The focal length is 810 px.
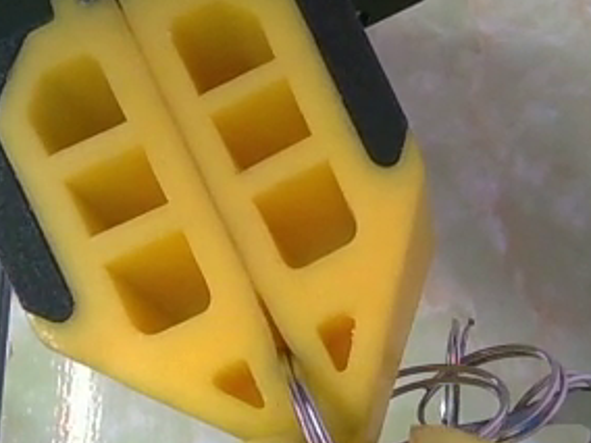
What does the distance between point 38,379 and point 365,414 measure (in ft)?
0.773

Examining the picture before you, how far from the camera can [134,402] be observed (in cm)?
29.8

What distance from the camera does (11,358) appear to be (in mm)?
313

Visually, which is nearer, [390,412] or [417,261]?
[417,261]

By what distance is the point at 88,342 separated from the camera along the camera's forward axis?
9.8cm

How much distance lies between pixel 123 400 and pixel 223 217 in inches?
8.57

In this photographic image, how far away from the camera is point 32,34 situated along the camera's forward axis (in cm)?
9.9

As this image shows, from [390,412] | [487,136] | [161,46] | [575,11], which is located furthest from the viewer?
[575,11]

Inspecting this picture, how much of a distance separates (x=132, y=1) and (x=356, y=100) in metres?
0.030

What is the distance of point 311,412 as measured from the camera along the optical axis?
0.316 feet

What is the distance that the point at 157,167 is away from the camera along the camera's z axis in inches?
3.81

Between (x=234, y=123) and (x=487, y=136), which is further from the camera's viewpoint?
(x=487, y=136)

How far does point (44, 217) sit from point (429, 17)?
1.015ft

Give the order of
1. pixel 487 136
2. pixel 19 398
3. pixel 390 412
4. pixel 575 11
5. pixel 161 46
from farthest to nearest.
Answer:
pixel 575 11
pixel 487 136
pixel 19 398
pixel 390 412
pixel 161 46

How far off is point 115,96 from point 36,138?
1.0 cm

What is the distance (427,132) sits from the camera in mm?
343

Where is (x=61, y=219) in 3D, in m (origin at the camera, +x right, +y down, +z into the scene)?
(-0.027, 0.000, 0.097)

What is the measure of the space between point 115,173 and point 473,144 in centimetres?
25.9

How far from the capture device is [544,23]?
36.7cm

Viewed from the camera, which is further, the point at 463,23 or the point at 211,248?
the point at 463,23

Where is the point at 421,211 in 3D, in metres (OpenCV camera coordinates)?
(0.016, -0.001, 0.100)

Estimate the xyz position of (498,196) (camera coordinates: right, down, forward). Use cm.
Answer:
(8.2, -1.0, 32.4)

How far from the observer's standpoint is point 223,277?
97 mm
